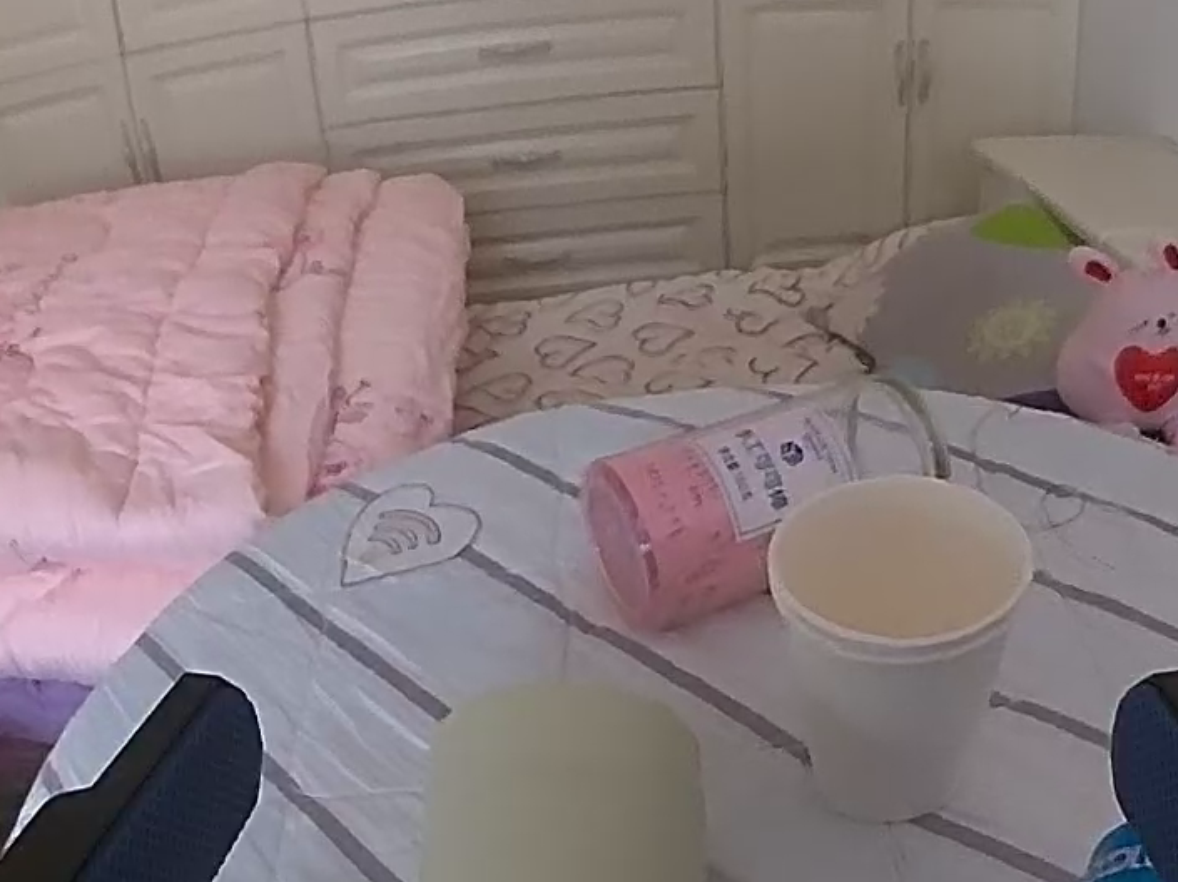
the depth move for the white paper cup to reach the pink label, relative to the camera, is farther
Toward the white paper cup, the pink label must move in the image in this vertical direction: down.
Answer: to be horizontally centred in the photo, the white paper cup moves left.
